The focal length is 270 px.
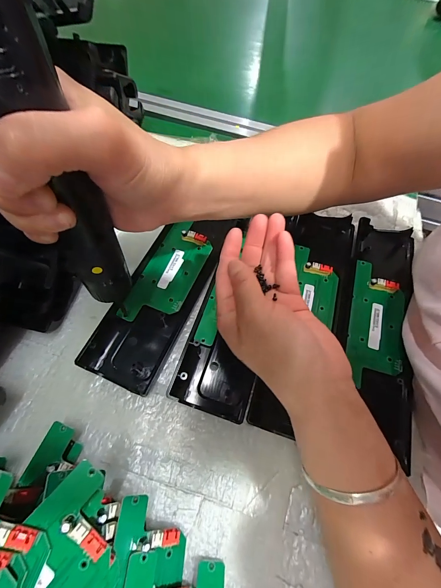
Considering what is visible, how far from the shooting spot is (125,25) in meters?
0.941

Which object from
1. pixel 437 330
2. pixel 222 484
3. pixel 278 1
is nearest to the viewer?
pixel 437 330

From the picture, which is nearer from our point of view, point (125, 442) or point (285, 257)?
point (285, 257)

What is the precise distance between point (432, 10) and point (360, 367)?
35.55 inches

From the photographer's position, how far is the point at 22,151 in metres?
0.096

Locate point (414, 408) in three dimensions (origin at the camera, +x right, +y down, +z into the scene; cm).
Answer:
(17.3, 10.2, 24.2)

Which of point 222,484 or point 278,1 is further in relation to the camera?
point 278,1

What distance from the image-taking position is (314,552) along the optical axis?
20.1 centimetres

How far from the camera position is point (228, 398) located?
24.2 centimetres

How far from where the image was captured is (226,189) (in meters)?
0.188

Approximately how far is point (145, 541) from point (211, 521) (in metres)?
0.051

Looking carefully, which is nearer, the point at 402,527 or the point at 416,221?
the point at 402,527

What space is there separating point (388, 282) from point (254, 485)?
9.13 inches

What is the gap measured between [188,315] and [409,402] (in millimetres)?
219

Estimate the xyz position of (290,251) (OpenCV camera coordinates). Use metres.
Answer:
(0.052, -0.032, 0.203)

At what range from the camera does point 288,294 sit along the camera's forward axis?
8.11 inches

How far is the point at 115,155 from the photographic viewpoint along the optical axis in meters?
0.116

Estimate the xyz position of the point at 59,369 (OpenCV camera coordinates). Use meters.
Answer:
(-0.149, 0.070, 0.252)

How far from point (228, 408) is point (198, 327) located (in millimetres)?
77

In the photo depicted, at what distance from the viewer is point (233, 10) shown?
0.894 m

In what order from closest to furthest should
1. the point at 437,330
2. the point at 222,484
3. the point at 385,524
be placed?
the point at 385,524 → the point at 437,330 → the point at 222,484

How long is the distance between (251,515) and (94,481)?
0.400 feet

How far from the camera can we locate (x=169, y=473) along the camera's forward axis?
219 millimetres
